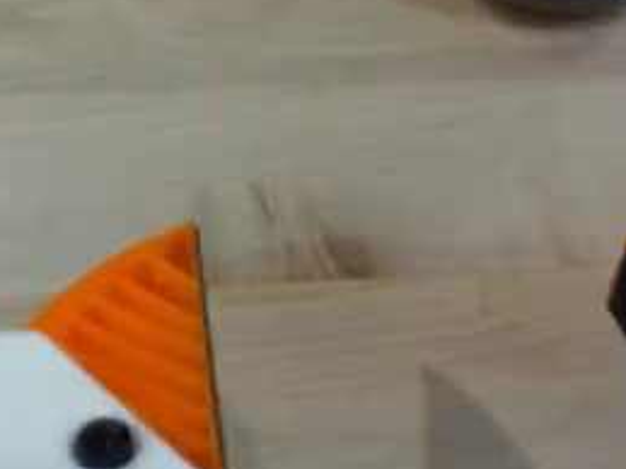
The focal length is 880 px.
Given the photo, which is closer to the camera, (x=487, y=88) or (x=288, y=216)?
(x=288, y=216)

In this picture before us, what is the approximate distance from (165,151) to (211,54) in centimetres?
3.5

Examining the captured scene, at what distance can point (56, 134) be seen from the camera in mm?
231

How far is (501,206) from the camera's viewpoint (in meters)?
0.251

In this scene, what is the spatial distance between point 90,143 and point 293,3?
0.077 metres

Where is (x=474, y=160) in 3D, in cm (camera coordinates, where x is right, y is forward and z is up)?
(4.5, 25.6, 2.1)

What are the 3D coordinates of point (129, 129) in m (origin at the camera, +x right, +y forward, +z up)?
(-0.050, 0.236, 0.029)

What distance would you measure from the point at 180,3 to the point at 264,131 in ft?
0.159

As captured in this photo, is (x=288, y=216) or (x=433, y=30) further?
(x=433, y=30)

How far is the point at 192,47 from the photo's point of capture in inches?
9.91

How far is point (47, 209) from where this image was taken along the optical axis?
0.724 ft

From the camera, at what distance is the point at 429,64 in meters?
0.266

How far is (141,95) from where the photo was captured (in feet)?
0.792

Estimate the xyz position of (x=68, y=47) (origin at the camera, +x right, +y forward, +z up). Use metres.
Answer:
(-0.069, 0.243, 0.053)

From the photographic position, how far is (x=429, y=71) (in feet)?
0.871

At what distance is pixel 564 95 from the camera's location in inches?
10.71

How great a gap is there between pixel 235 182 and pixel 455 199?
0.061 m

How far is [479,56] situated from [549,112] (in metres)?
0.026

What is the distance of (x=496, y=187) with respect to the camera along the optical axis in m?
0.253

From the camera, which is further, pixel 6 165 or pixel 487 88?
pixel 487 88

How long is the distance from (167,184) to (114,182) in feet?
0.046
